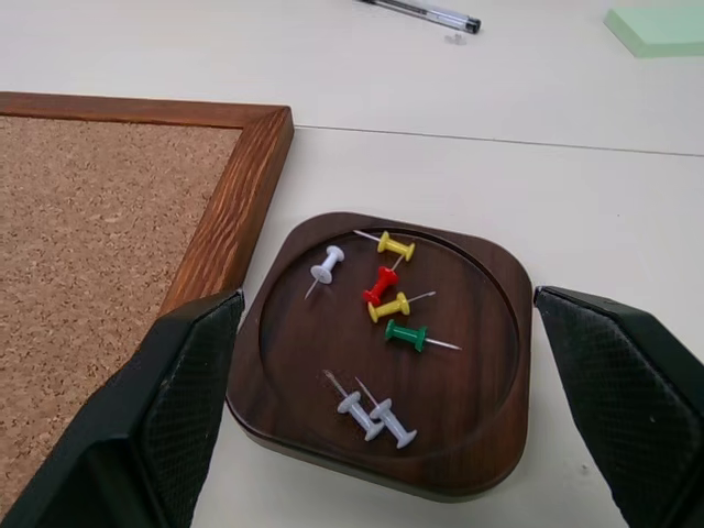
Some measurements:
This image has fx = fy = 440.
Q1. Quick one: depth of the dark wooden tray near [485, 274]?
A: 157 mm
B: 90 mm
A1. A

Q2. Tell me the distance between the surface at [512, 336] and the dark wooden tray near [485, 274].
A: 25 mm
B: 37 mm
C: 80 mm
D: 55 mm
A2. A

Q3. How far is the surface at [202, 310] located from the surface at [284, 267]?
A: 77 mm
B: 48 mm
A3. A

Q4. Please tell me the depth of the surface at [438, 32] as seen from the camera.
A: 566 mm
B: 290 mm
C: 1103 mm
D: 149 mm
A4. B

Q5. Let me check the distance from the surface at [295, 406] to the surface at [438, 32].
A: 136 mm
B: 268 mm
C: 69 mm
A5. B

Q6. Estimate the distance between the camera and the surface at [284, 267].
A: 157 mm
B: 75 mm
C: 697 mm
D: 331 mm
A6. A

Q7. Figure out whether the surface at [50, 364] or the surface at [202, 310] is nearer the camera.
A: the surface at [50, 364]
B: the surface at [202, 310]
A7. B

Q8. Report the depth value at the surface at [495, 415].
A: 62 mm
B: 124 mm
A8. B

